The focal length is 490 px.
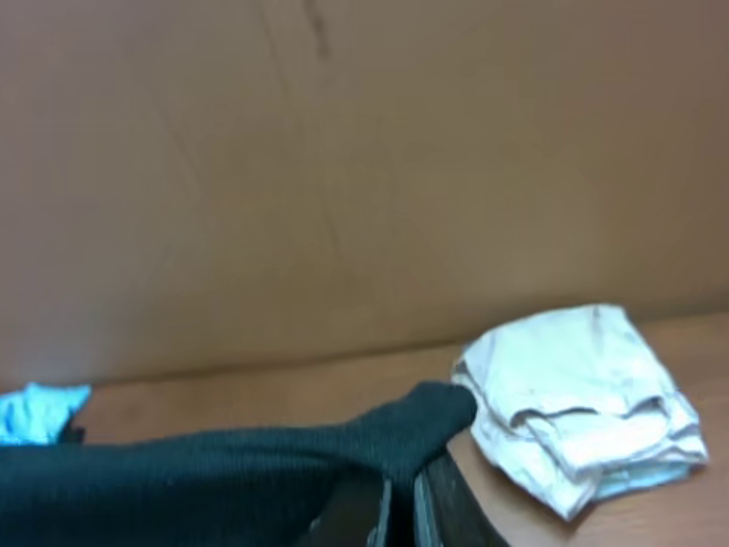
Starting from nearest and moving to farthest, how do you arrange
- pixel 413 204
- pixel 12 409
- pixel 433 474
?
pixel 433 474
pixel 413 204
pixel 12 409

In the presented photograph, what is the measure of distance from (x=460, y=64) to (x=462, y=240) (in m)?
0.250

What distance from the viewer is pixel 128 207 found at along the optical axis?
65.5 centimetres

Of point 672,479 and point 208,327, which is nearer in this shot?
point 672,479

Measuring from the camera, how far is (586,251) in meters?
0.700

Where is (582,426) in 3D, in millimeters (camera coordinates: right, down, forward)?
(269, 188, 587)

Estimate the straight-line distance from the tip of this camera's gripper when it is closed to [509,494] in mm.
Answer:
621

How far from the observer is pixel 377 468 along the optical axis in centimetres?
7.3

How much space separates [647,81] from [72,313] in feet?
2.872

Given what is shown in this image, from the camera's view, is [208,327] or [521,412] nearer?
[521,412]

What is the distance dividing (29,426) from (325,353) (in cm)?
53.1

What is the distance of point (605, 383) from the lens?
63.2 centimetres

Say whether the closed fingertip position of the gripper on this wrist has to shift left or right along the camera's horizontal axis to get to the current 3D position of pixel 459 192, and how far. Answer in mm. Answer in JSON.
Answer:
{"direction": "right", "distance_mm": 116}

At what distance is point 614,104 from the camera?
1.768ft

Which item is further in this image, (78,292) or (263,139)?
(78,292)

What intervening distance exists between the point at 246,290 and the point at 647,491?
2.012ft

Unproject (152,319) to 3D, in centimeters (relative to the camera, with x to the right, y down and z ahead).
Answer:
(-33.8, 7.4, 81.8)

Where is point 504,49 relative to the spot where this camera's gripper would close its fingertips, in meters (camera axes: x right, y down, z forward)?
(0.139, -0.268, 0.405)

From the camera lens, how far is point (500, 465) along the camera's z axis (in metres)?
0.598

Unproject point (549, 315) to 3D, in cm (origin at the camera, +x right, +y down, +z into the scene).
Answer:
(28.4, 6.4, 73.7)

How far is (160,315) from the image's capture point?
2.662 ft

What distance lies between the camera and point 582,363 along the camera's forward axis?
25.90 inches

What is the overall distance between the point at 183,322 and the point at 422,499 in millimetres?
817

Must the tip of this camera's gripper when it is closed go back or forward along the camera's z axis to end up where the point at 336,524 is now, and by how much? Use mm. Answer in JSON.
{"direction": "back", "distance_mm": 36}

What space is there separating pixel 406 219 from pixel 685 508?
1.635 feet

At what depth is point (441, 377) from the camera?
2.623 ft

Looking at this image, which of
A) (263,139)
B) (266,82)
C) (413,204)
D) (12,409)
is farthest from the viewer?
(12,409)
